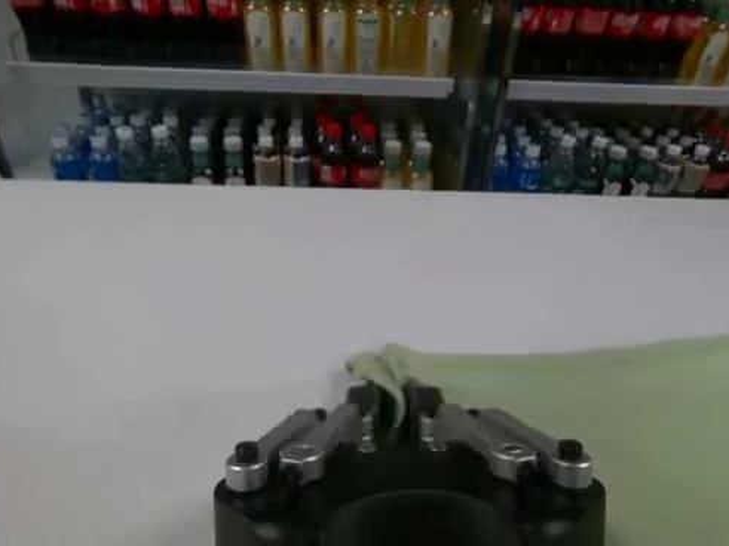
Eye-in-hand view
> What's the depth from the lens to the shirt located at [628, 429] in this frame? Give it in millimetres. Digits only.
234
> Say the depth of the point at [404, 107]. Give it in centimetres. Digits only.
127.7
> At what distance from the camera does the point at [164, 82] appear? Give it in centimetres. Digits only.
99.0
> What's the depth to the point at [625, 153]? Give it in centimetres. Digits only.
119.0
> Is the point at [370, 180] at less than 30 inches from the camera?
nope
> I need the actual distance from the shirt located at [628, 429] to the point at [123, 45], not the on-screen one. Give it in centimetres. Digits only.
110.4
